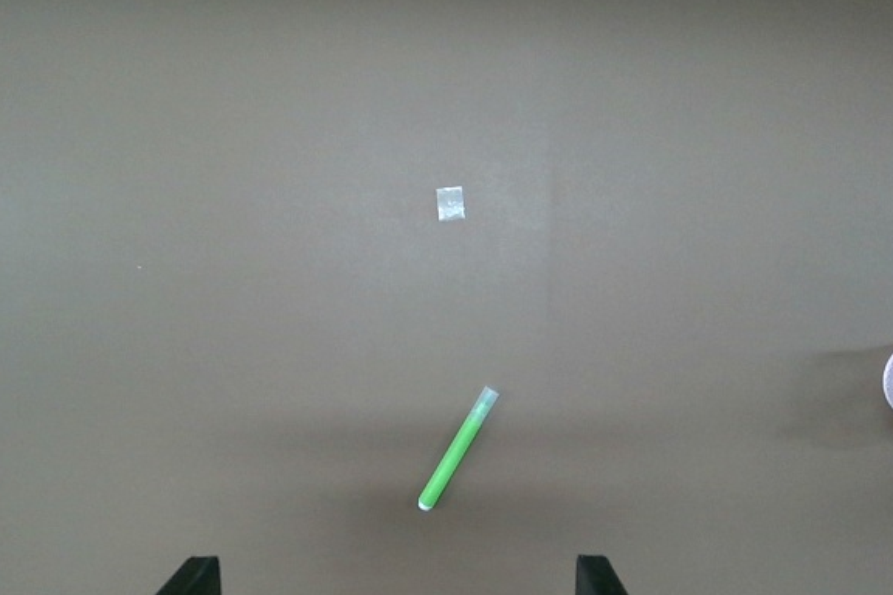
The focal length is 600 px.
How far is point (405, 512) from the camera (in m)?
0.58
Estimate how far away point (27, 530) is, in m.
0.60
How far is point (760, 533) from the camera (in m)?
0.57
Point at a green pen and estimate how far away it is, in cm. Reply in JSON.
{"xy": [451, 459], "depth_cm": 56.3}
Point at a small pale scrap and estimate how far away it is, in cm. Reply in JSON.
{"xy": [448, 196], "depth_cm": 55.2}
